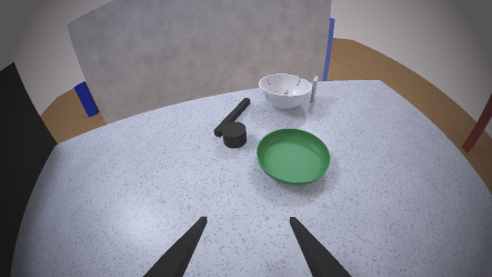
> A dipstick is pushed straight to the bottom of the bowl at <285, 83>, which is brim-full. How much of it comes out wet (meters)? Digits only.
0.04
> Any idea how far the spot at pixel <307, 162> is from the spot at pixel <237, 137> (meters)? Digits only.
0.11
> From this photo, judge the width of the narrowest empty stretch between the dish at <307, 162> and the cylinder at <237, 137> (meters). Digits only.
0.03
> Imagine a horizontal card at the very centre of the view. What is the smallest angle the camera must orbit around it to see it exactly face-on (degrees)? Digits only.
49
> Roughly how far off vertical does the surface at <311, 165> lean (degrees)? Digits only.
90
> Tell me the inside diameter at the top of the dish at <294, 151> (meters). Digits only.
0.10
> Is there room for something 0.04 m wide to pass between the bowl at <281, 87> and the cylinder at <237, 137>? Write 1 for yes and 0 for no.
1
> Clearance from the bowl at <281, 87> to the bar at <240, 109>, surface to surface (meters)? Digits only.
0.03
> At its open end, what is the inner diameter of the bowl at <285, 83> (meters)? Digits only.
0.10
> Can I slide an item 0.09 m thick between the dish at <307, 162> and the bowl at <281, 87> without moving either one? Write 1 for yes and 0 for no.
0
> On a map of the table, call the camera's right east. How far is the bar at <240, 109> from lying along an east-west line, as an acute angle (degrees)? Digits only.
64
